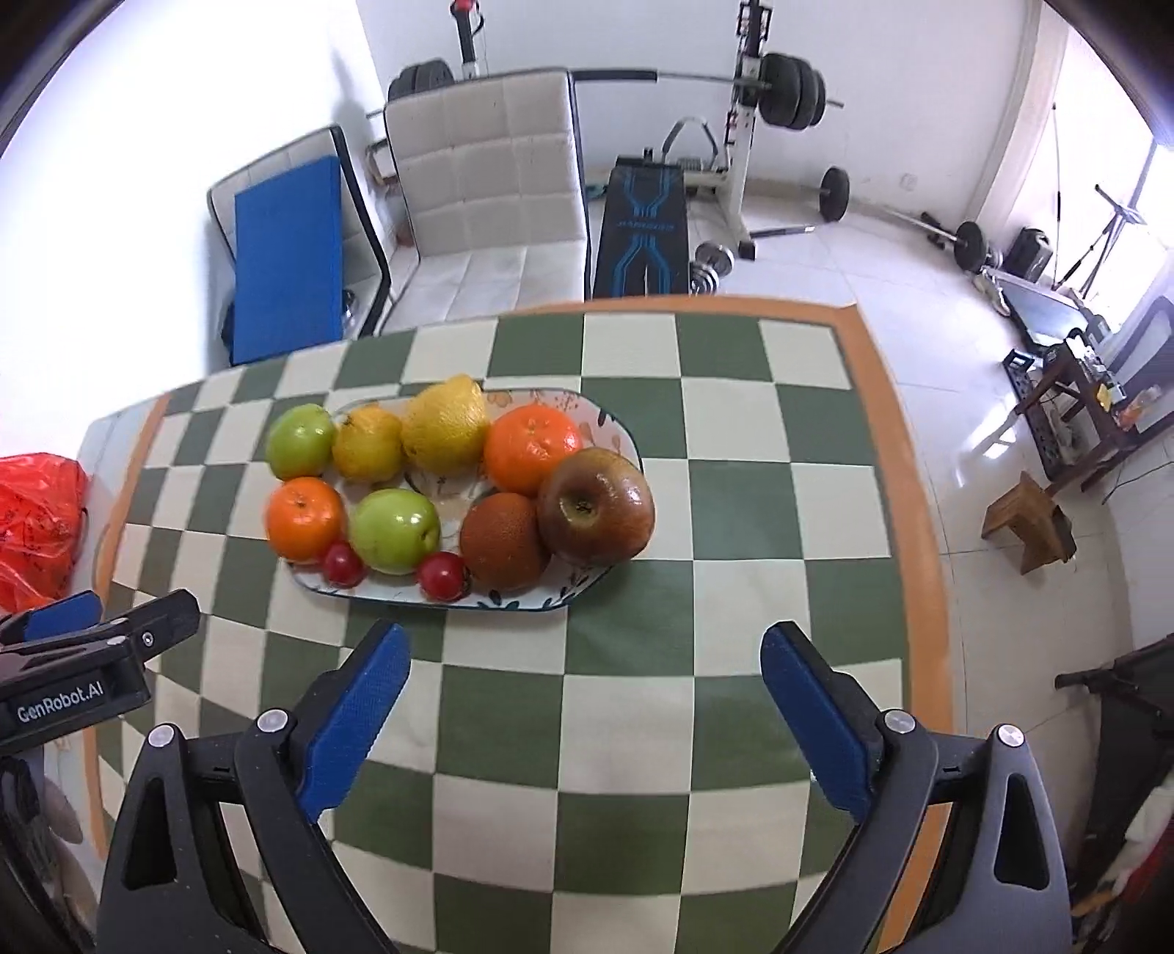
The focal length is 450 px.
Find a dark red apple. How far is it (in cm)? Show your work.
Position in the image: (596, 514)
Endpoints: (536, 506), (654, 506)
Apparent size = 654 − 536 = 118 px
True size ≈ 6.0 cm
Distance = focal length × true size ÷ apparent size = 450 × 6.0 ÷ 118 = 22.9 cm
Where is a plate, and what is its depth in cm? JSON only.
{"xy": [450, 494], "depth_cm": 30.8}
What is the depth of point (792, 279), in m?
1.400
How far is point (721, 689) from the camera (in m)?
0.249
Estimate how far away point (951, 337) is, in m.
1.274
